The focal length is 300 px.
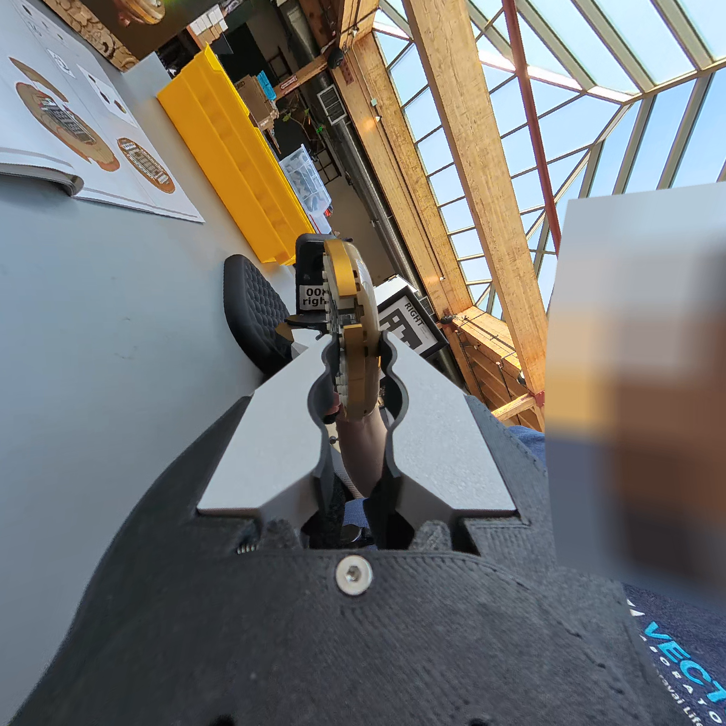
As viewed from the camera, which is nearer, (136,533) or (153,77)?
(136,533)

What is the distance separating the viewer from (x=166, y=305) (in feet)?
0.710

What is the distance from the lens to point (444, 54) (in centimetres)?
352.4

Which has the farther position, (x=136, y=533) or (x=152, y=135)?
(x=152, y=135)

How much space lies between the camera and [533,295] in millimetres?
4961

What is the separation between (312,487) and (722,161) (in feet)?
21.309

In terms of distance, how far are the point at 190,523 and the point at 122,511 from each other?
0.088 m

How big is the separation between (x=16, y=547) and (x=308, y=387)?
96mm

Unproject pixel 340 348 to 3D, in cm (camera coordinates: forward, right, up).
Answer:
(13.7, -1.0, 0.7)

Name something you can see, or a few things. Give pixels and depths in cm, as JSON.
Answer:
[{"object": "open instruction booklet", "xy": [78, 129], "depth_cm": 21.9}, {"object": "grey table", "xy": [98, 353], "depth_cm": 14.6}, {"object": "yellow bin", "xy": [235, 157], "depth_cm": 47.1}]

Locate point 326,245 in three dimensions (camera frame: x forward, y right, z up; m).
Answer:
(0.148, -0.018, 0.057)

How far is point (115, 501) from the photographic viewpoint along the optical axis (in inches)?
4.73

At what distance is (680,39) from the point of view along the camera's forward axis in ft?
12.007

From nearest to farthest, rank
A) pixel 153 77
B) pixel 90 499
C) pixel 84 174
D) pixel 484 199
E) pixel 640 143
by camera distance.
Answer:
pixel 90 499 → pixel 84 174 → pixel 153 77 → pixel 484 199 → pixel 640 143

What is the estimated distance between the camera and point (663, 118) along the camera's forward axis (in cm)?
433.2

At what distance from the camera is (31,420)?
0.108 m

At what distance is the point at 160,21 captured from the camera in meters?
0.332

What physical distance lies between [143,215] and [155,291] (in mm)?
85
